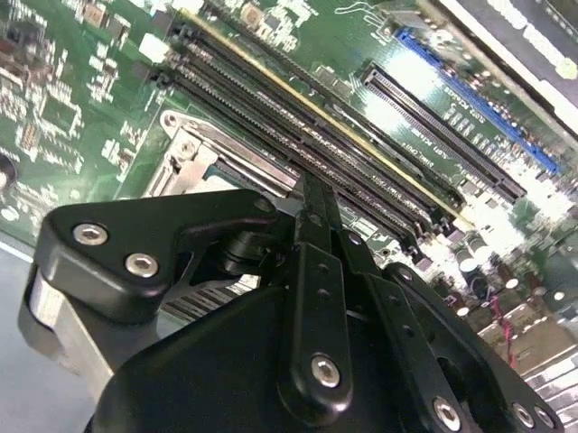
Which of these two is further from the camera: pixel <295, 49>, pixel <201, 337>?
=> pixel <295, 49>
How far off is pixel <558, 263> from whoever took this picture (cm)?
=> 18.4
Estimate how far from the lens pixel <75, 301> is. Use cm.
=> 6.9
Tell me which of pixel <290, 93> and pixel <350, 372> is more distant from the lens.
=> pixel <290, 93>
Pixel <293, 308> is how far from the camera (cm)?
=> 7.5
